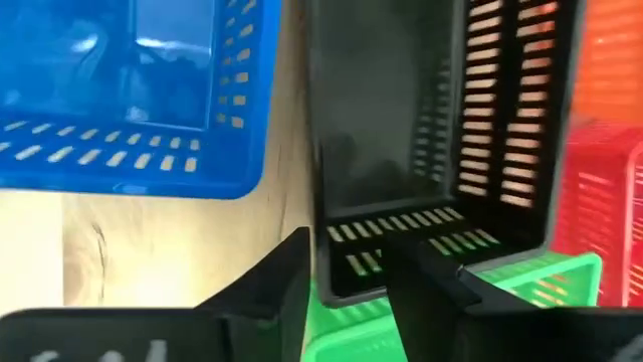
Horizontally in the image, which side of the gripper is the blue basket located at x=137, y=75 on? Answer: Left.
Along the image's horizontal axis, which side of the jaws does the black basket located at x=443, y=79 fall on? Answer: Right.
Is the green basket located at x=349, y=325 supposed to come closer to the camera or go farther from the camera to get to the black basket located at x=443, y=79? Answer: Farther.
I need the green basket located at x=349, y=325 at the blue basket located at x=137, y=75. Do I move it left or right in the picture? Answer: Left.
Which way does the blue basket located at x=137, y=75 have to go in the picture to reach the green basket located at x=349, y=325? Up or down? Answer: Down.
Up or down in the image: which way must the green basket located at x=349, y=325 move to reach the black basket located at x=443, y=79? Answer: Up.
